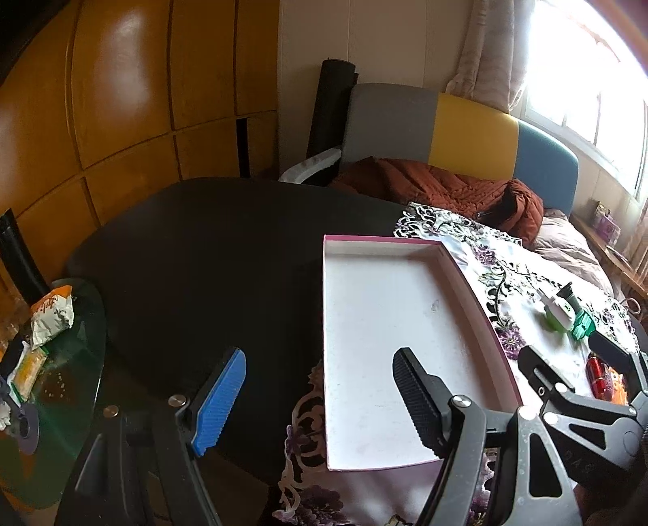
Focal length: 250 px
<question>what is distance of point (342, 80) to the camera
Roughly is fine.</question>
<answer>89 cm</answer>
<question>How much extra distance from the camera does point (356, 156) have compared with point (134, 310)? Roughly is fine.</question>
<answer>71 cm</answer>
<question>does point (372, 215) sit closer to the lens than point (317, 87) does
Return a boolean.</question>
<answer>true</answer>
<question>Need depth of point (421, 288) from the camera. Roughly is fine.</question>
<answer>32 cm</answer>
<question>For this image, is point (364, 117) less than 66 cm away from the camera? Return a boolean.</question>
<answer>false</answer>
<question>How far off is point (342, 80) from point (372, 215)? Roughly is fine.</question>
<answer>92 cm</answer>
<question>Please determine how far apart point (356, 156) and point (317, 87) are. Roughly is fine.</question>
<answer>57 cm</answer>
